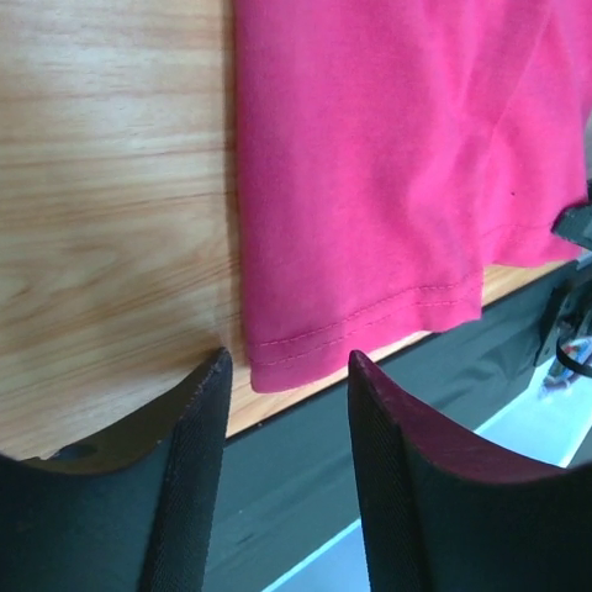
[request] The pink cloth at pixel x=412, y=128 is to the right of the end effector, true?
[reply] yes
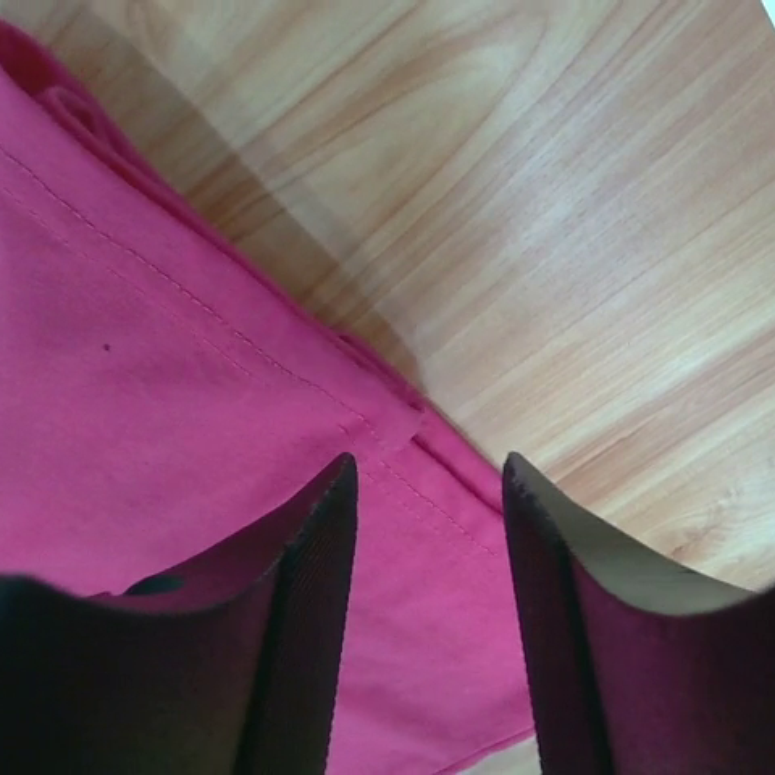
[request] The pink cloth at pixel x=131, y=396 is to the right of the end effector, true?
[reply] no
